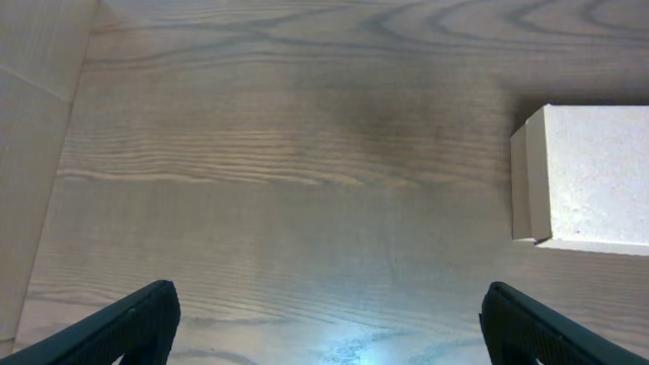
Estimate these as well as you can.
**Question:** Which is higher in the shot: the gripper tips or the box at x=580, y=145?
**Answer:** the box at x=580, y=145

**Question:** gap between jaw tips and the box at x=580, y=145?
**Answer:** 340 millimetres

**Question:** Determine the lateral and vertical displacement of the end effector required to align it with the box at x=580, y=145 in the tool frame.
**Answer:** right: 247 millimetres, down: 35 millimetres

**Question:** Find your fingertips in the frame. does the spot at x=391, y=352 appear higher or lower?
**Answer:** lower

